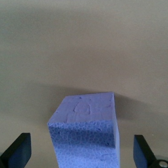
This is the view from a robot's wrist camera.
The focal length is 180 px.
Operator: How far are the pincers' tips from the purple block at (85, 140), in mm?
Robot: 17 millimeters.
